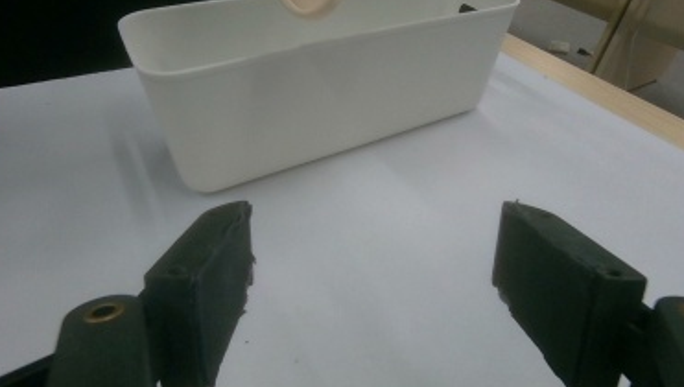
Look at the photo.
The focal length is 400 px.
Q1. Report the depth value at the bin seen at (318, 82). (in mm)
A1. approximately 251 mm

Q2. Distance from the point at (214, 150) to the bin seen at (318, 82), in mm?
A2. approximately 76 mm

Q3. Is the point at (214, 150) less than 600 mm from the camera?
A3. yep

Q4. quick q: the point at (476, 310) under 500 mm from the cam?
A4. yep

